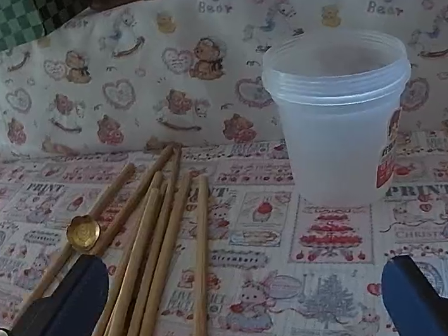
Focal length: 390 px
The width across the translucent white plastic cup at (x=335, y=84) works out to 7.7 centimetres.
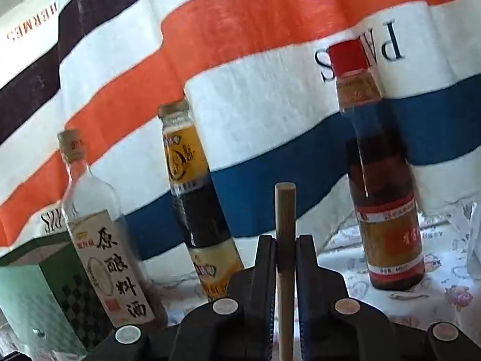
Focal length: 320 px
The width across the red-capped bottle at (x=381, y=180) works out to 5.7 centimetres.
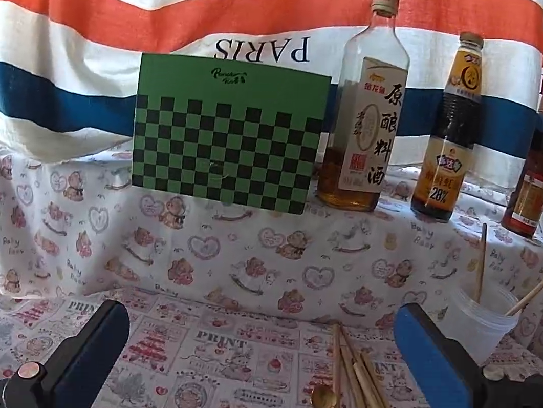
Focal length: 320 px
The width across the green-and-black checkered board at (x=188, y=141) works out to 9.1 centimetres.
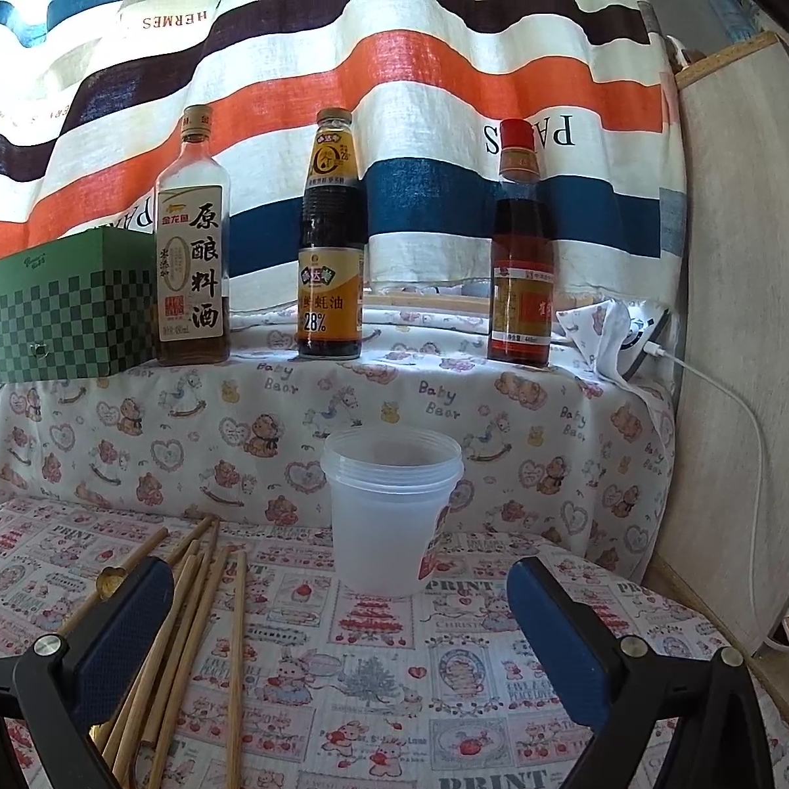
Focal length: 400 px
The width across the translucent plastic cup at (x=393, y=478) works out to 7.6 centimetres.
